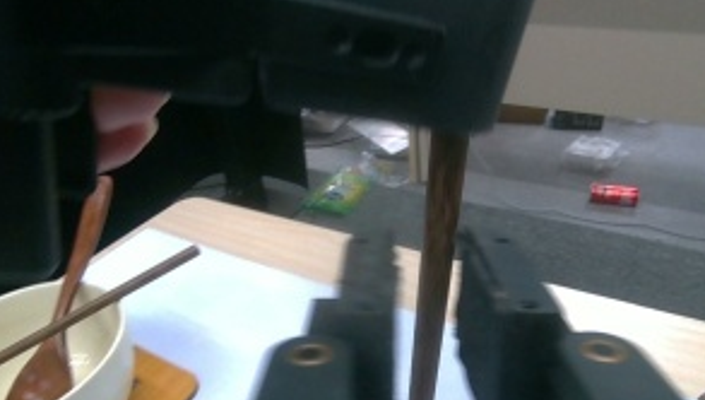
(1) between the point at <537, 119> and the point at <263, 239> which is further from camera
Solution: The point at <537, 119>
(2) Estimate how far from the lens the point at <311, 133> is. Answer in inches. A rough figure will do.
Solution: 93 in
(3) Distance from the point at <617, 25> to the point at <448, 15> in inches? A rough figure will do.
Solution: 58 in
